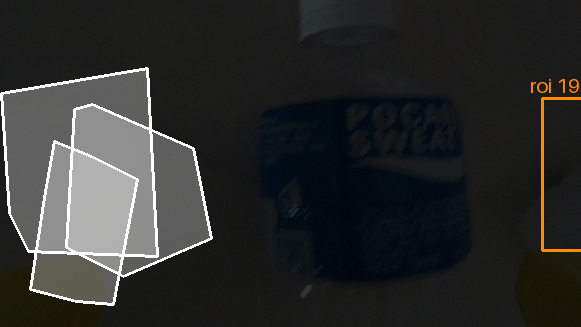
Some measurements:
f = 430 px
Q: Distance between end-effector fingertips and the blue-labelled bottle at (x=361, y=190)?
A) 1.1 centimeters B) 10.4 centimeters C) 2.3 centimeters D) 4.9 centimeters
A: C
